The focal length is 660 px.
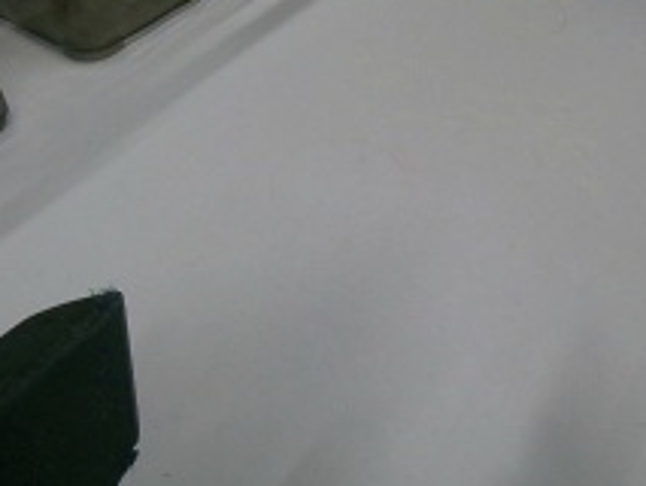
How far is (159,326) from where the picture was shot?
6.09 inches

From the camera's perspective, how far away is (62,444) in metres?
0.072

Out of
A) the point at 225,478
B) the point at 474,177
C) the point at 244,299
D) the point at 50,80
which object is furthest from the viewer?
the point at 50,80

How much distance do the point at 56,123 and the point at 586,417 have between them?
16.4 centimetres

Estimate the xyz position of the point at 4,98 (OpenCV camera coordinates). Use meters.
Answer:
(-0.092, -0.042, 0.203)

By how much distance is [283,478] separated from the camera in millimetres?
132

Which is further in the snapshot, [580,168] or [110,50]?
[110,50]

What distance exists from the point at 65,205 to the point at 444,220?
9.9cm

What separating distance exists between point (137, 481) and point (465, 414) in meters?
0.069

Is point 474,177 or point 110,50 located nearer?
point 474,177

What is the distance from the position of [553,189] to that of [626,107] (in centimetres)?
5.5

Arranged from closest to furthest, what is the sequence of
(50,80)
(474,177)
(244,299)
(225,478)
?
1. (225,478)
2. (244,299)
3. (474,177)
4. (50,80)

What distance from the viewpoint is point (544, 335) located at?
156 mm

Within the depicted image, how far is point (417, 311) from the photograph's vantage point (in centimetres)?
15.9

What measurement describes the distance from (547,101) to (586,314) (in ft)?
0.283

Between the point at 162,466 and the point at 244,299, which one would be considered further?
the point at 244,299

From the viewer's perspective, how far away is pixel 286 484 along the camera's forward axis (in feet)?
0.430

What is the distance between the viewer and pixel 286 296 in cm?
16.1

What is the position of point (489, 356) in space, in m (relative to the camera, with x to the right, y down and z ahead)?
(0.040, 0.027, 0.152)

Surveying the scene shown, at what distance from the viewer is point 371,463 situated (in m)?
0.134

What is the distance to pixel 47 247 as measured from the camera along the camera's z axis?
16.9cm

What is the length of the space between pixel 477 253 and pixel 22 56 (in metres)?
0.154

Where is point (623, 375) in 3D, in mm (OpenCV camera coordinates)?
(72, 31, 149)
